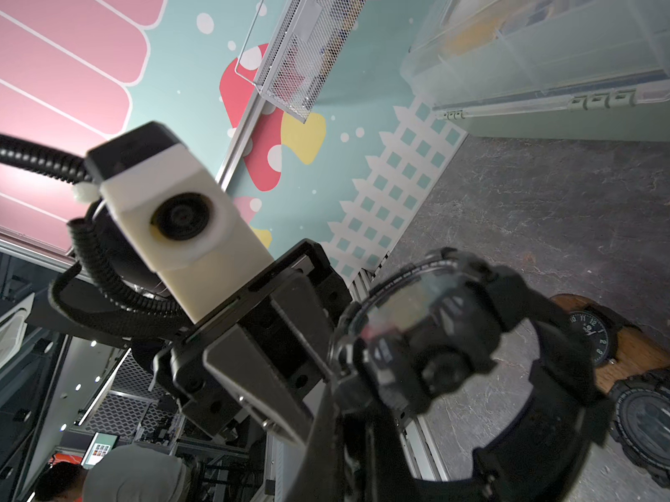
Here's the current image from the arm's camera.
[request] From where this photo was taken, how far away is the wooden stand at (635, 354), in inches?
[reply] 7.2in
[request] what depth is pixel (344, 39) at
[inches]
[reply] 17.6in
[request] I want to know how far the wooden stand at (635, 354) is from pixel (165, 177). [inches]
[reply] 11.4in
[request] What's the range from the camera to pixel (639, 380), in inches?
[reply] 6.6in
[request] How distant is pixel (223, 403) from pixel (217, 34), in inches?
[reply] 24.5in
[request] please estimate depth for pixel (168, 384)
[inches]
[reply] 5.6in
